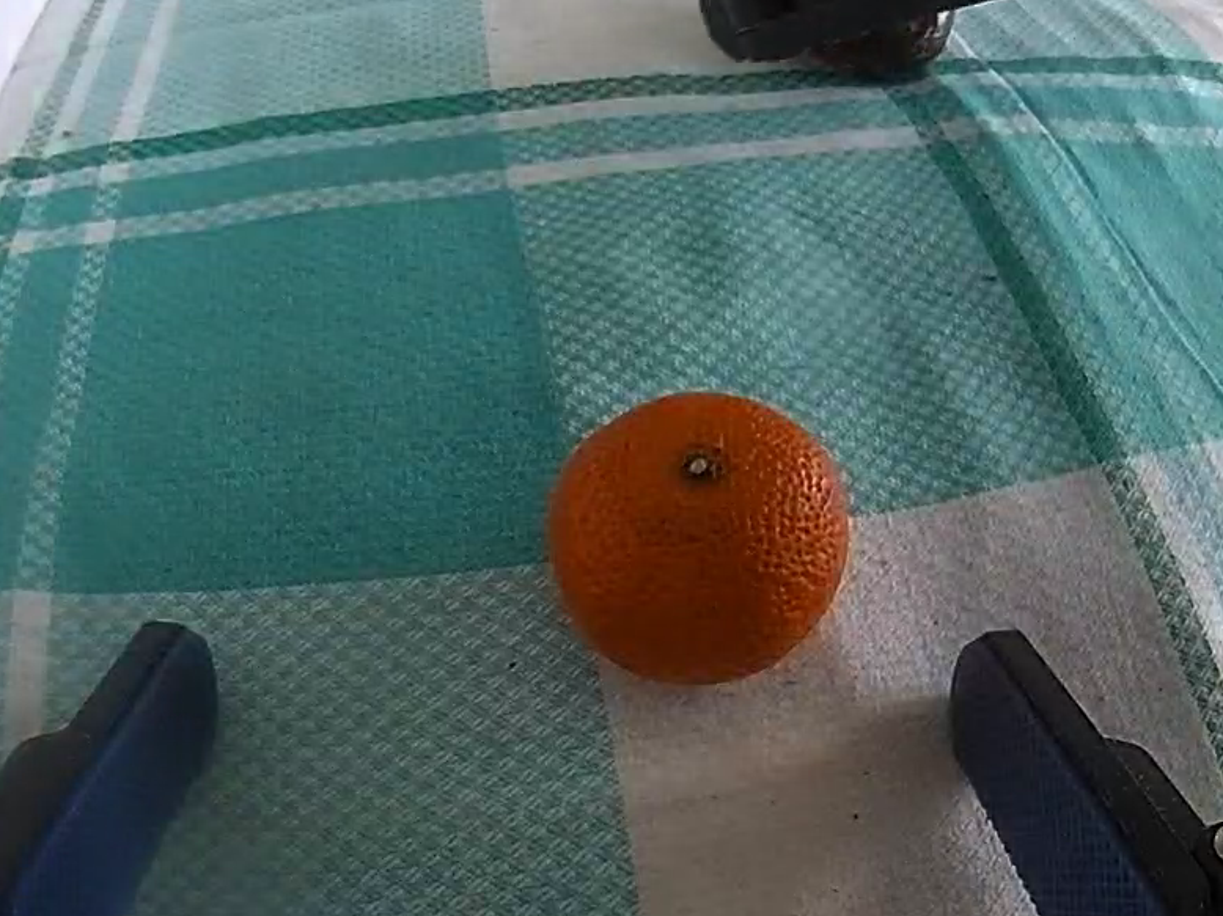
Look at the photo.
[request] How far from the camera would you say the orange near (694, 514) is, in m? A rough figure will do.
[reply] 0.10 m
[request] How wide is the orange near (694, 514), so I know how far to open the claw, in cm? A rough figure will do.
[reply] 3 cm
